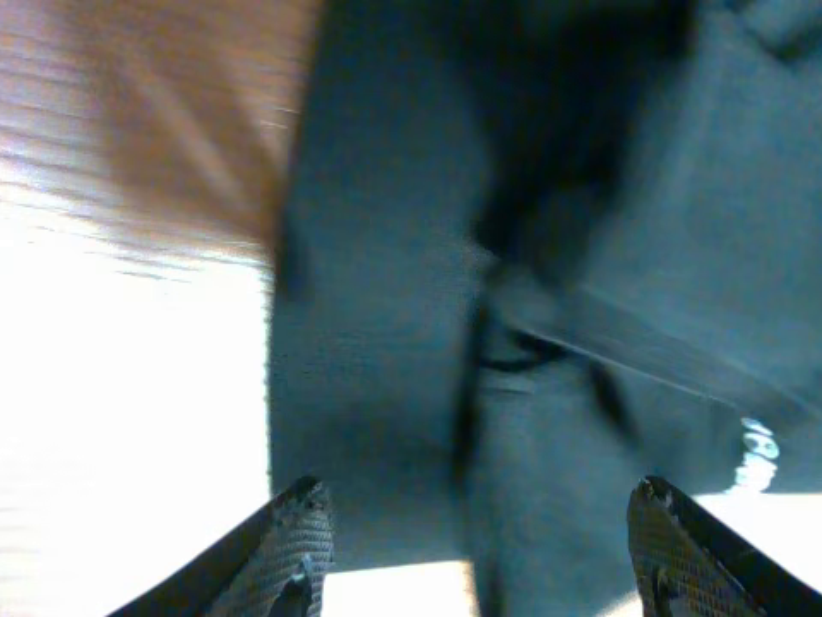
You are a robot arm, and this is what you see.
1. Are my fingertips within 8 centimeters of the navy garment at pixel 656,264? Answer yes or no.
no
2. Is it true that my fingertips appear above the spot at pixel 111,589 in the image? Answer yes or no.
yes
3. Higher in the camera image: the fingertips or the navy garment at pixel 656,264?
the navy garment at pixel 656,264
